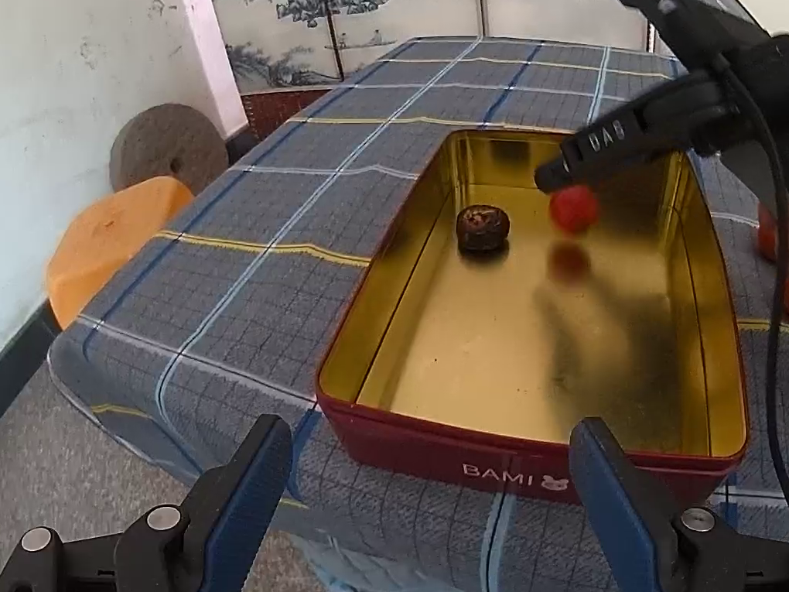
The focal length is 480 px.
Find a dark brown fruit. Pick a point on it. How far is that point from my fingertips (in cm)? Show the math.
Where the fingertips would meet: pixel (427, 418), depth ≈ 13.1 cm
Dark brown fruit: pixel (483, 230), depth ≈ 29.9 cm
Ahead = object depth - fingertip depth = 29.9 - 13.1 = 16.8 cm
Right of the fingertips ≈ 3.5 cm
Down from the fingertips ≈ -7.5 cm
Straight-line distance = √(ahead² + right² + down²) = √(16.8² + 3.5² + (-7.5)²) = 18.7 cm
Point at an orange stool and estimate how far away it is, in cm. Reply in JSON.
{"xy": [110, 244], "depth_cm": 70.2}
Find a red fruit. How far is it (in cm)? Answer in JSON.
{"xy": [574, 207], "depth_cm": 28.5}
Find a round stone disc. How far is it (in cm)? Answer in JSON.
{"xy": [168, 148], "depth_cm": 139.0}
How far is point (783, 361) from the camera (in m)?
0.21
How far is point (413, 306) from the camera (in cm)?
28.0
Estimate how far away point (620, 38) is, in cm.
90.0
